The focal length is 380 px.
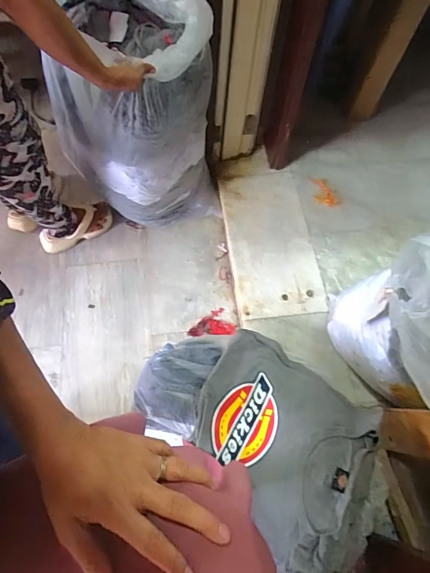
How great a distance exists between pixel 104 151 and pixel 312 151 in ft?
2.987

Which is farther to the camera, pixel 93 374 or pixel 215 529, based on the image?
pixel 93 374

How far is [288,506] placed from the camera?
74.7 centimetres

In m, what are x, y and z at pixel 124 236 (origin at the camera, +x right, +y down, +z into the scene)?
(-0.338, -0.187, 1.410)

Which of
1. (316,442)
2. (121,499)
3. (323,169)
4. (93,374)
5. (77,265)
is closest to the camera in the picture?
(121,499)

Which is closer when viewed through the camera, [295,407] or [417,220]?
[295,407]

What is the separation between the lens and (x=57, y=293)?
133.5cm

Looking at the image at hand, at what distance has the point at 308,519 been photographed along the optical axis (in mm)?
735

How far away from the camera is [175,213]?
139.0 cm

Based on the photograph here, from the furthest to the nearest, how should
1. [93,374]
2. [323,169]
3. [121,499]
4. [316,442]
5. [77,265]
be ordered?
[323,169], [77,265], [93,374], [316,442], [121,499]

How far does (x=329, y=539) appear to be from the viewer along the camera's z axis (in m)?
0.721

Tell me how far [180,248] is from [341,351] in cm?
64.7

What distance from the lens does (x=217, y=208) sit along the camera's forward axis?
146.9 centimetres

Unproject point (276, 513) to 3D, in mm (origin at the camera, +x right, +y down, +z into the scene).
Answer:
(113, 424, 740)

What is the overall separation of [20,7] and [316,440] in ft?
3.139

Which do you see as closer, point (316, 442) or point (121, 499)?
point (121, 499)

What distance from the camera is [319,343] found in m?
1.262

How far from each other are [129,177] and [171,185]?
151 millimetres

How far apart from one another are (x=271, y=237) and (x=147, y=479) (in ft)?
3.754

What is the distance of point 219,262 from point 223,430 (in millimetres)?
701

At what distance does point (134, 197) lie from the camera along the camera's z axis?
4.029 ft

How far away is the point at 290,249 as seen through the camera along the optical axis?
1393 mm

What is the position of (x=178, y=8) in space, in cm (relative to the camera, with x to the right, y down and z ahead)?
(-9.0, -68.1, 91.5)
